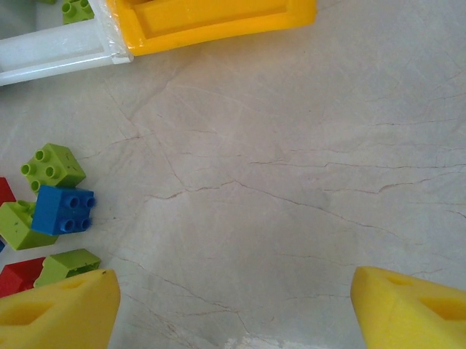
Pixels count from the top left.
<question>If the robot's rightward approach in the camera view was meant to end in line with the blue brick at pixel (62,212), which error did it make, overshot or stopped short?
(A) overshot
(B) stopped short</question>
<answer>A</answer>
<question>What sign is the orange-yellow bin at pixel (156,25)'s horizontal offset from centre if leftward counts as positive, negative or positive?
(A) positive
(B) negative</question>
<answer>A</answer>
